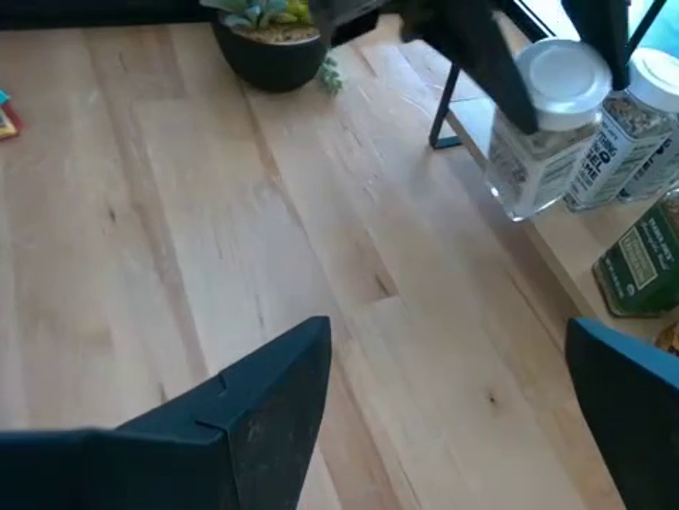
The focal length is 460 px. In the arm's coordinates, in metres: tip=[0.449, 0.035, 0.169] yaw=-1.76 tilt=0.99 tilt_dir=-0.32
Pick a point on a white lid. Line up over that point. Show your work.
White lid: at (563, 70)
Going straight down, the gripper lands at: (360, 474)
Offset right in the picture ≈ 0.064 m
Offset up in the picture ≈ 0.144 m
Picture right, in the arm's axes = (cos(yaw), sin(yaw)) = (cos(-1.76), sin(-1.76)) = (-0.188, -0.982)
Picture up, in the arm's axes = (-sin(yaw), cos(yaw)) = (0.982, -0.188)
Move = offset right × picture right + offset up × picture up = 0.064 × (-0.188, -0.982) + 0.144 × (0.982, -0.188) = (0.129, -0.090) m
New position = tip + move = (0.449, 0.035) + (0.129, -0.090) = (0.578, -0.055) m
Length of the move = √(0.129² + (-0.090)²) = 0.157 m
Lined up before the move (within 0.02 m)? 0.157 ≥ 0.02, so no
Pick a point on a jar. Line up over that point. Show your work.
Jar: at (532, 160)
Going straight down, the gripper lands at: (360, 474)
Offset right in the picture ≈ 0.066 m
Offset up in the picture ≈ 0.130 m
Picture right, in the arm's axes = (cos(yaw), sin(yaw)) = (cos(-1.76), sin(-1.76)) = (-0.188, -0.982)
Picture up, in the arm's axes = (-sin(yaw), cos(yaw)) = (0.982, -0.188)
Move = offset right × picture right + offset up × picture up = 0.066 × (-0.188, -0.982) + 0.130 × (0.982, -0.188) = (0.115, -0.089) m
New position = tip + move = (0.449, 0.035) + (0.115, -0.089) = (0.564, -0.054) m
Length of the move = √(0.115² + (-0.089)²) = 0.145 m
Lined up before the move (within 0.02 m)? 0.145 ≥ 0.02, so no
